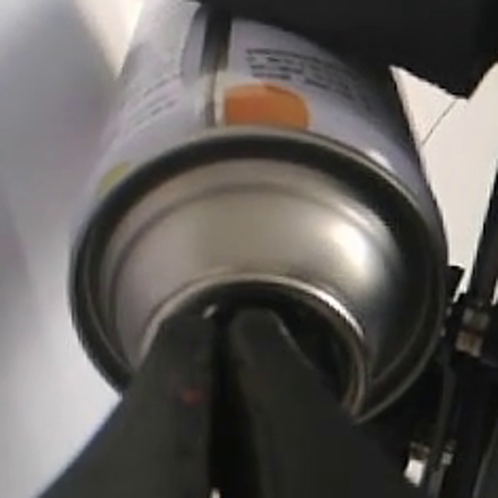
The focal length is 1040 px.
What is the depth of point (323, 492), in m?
0.078
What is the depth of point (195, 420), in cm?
9.0
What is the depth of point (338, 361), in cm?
13.5
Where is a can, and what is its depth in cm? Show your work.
Pixel: (260, 180)
Edge pixels: (94, 178), (445, 269)
Apparent size = √((445 − 94)² + (269 − 178)²) = 363 px
Actual size ≈ 5.1 cm
Depth = focal length × actual size ÷ apparent size = 1040 × 5.1 ÷ 363 = 14.6 cm
